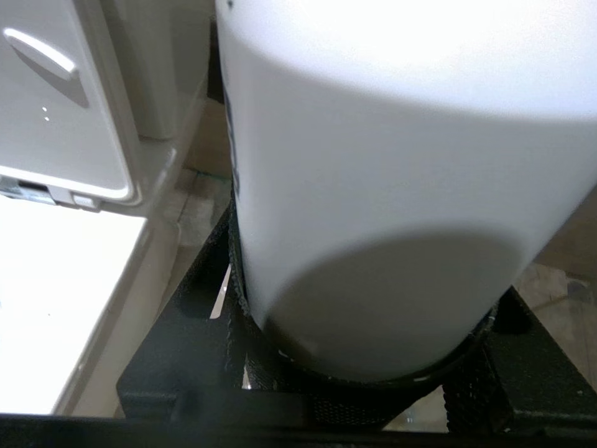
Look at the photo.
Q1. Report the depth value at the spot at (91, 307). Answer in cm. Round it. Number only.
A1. 39

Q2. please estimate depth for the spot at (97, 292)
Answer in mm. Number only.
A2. 397

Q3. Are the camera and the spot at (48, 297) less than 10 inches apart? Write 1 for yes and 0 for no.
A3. 0

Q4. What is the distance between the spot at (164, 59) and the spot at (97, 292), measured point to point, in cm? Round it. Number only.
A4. 24

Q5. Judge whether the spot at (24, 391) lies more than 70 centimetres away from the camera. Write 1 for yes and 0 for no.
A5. 0

